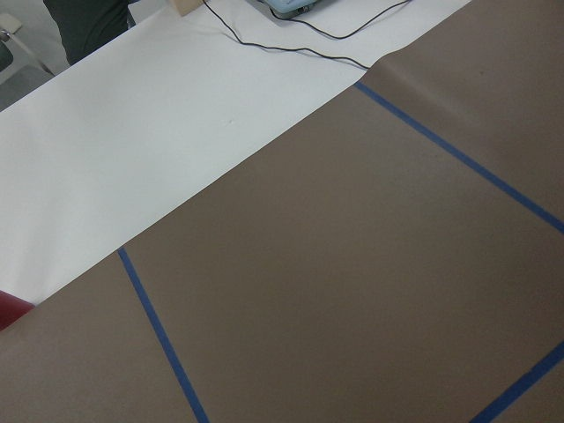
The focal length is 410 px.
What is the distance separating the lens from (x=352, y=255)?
42.6 cm

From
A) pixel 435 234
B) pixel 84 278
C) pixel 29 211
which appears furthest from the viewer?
pixel 29 211

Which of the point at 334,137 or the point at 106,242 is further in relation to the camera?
the point at 106,242

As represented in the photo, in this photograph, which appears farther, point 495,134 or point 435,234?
point 495,134

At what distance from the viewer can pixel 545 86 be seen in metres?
0.461

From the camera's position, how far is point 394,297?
39.4cm

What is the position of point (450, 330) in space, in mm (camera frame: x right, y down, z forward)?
(151, 104, 368)

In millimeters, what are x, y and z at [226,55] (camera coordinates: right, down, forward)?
(-108, -308, 795)

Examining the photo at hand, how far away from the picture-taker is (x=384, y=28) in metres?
0.712

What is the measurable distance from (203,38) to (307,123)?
446 mm

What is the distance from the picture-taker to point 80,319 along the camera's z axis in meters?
0.470

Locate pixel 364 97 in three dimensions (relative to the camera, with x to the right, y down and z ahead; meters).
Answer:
(0.104, -0.148, 0.519)

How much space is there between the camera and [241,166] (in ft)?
1.697

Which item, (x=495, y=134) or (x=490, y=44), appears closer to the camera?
(x=495, y=134)

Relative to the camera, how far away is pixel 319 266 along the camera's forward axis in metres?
0.429

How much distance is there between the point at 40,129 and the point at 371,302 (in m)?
0.771

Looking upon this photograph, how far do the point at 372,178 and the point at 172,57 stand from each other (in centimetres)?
56.8

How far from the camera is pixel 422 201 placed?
434 millimetres

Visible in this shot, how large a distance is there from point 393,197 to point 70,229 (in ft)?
1.726

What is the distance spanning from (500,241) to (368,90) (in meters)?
0.246

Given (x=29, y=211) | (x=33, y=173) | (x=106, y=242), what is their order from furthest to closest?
(x=33, y=173), (x=29, y=211), (x=106, y=242)

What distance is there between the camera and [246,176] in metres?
0.507

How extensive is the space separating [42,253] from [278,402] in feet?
1.617
